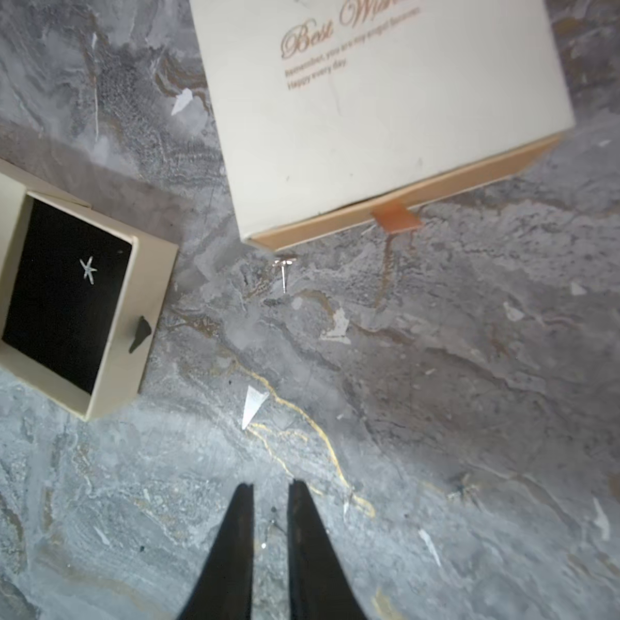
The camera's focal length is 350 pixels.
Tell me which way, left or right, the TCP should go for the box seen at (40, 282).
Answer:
left
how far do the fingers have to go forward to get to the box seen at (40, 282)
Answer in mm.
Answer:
86 millimeters
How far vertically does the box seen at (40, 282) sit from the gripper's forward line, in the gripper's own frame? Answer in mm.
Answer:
up by 24 millimeters
